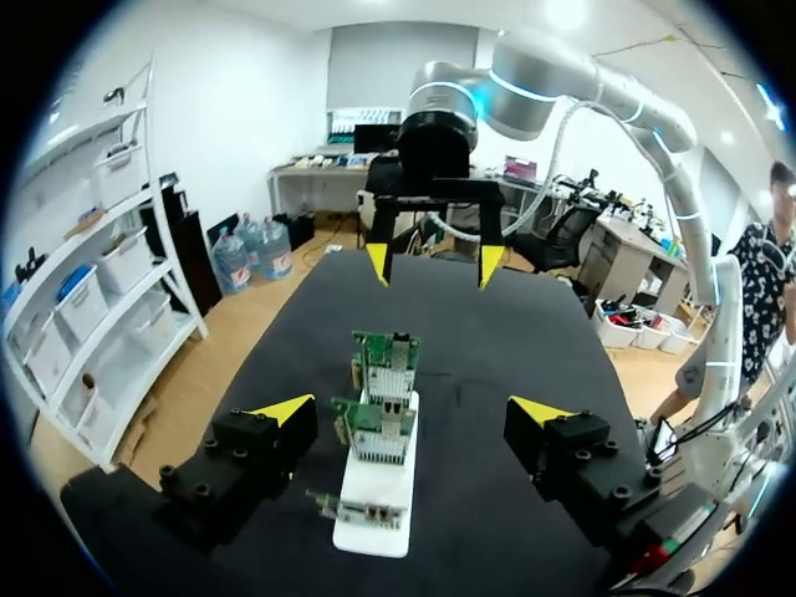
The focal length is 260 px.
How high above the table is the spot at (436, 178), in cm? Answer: Relative to the table, the height of the spot at (436, 178) is 27.5 cm.
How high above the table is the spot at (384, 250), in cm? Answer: The spot at (384, 250) is 21.0 cm above the table.
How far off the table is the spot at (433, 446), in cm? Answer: The spot at (433, 446) is 0.0 cm above the table.
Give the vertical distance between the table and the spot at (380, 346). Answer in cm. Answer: Measured up from the table, the spot at (380, 346) is at 13.5 cm.
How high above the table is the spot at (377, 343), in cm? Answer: Measured up from the table, the spot at (377, 343) is at 13.9 cm.
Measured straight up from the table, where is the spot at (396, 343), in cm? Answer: Measured up from the table, the spot at (396, 343) is at 14.7 cm.
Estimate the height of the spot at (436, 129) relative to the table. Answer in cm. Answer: Relative to the table, the height of the spot at (436, 129) is 32.7 cm.
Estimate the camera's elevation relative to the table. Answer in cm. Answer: The lens's height over the table is 32.2 cm.
